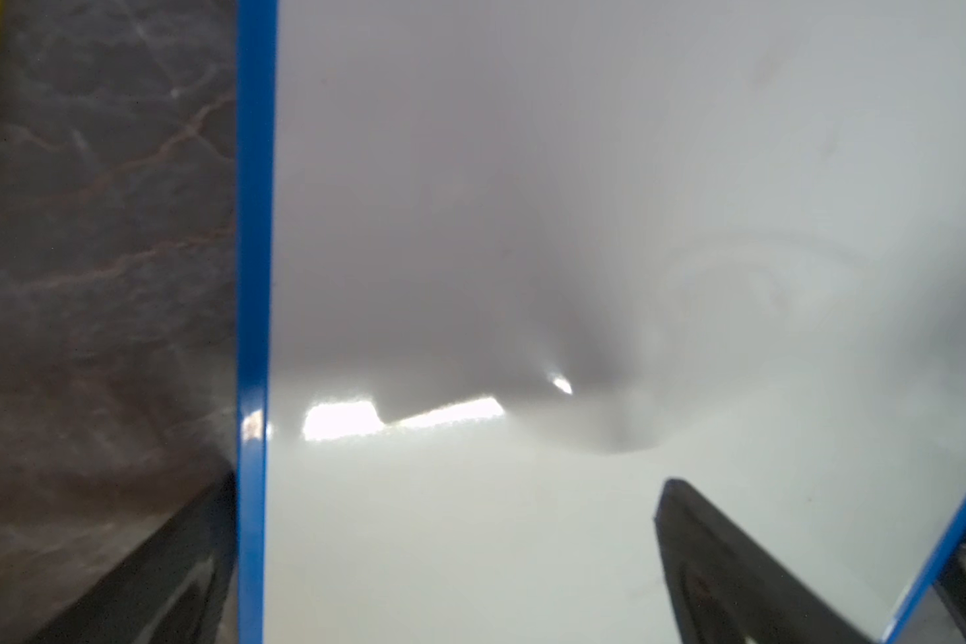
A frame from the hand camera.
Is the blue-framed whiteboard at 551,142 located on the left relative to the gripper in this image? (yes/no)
no

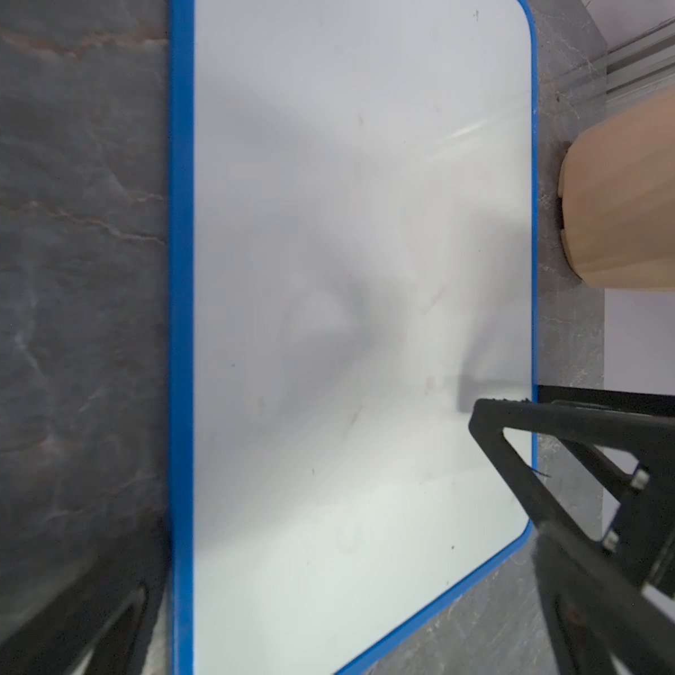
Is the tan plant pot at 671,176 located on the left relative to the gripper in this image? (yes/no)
no

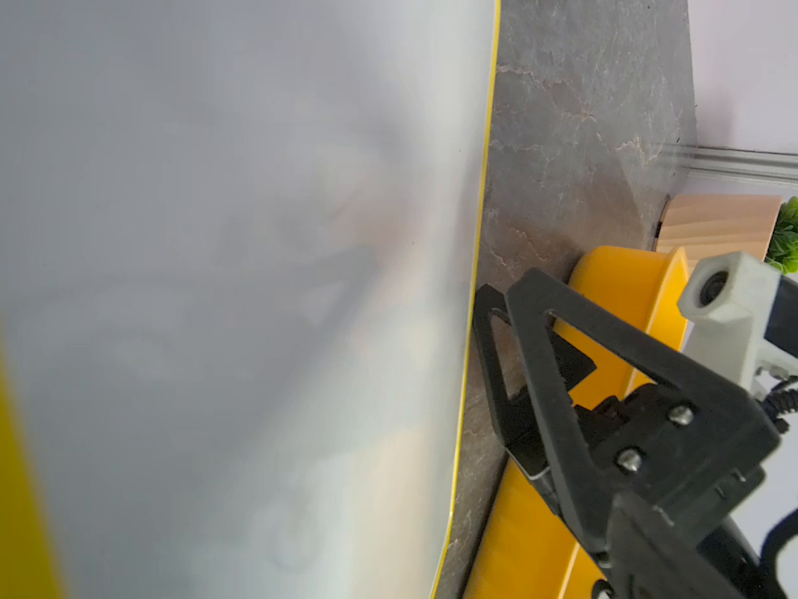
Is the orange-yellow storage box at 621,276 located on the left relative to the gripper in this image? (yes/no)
no

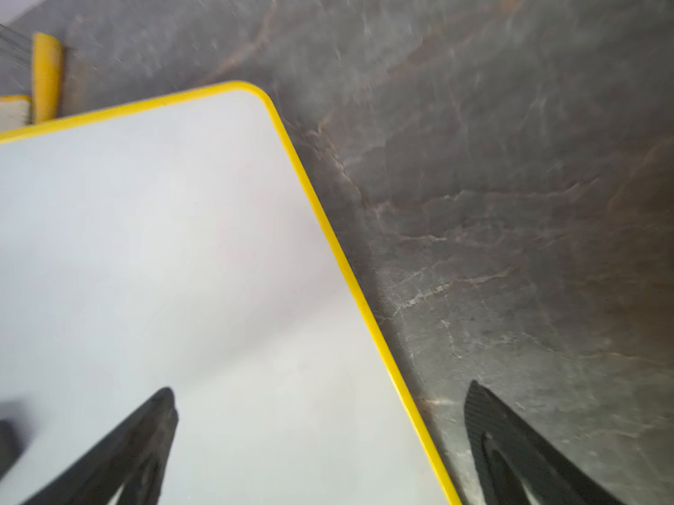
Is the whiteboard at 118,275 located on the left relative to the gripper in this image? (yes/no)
yes

